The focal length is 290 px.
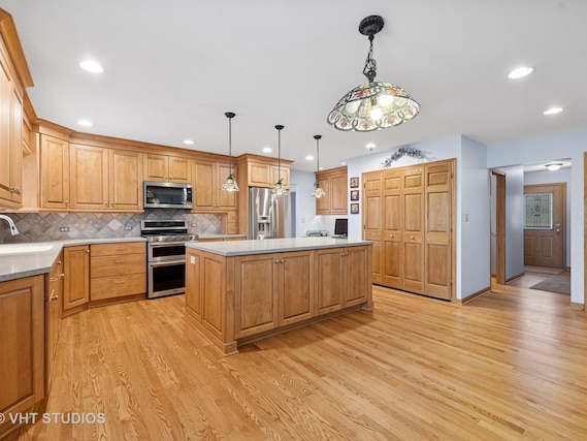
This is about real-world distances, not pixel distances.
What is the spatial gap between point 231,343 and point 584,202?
4.72 metres

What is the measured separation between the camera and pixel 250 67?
2268 mm

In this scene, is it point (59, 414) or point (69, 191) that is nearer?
point (59, 414)

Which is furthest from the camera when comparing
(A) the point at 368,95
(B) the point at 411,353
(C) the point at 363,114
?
(B) the point at 411,353

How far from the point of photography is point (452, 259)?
4.20m

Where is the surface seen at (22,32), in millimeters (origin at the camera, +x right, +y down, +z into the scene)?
(-1753, -1212, 1825)

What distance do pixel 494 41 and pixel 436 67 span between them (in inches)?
15.7

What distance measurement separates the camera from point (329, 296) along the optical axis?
10.9ft

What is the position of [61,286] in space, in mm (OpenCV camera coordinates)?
(-2627, 747, 3204)

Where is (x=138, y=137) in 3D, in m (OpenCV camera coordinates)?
(-2.28, -1.21, 4.19)

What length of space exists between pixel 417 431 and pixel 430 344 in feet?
4.21

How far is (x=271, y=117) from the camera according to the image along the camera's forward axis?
133 inches

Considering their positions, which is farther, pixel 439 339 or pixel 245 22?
pixel 439 339

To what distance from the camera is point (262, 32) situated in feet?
6.03

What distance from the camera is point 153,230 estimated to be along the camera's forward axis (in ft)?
15.3

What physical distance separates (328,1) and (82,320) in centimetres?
398

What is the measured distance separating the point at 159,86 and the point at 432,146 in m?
3.83

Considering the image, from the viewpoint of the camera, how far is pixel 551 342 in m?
2.84

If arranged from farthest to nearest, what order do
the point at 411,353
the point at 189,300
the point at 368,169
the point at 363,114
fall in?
1. the point at 368,169
2. the point at 189,300
3. the point at 411,353
4. the point at 363,114

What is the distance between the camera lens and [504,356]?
8.29ft

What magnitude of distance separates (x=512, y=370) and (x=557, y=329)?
140 centimetres

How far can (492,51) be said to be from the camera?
80.9 inches

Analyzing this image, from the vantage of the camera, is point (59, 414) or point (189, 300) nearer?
point (59, 414)
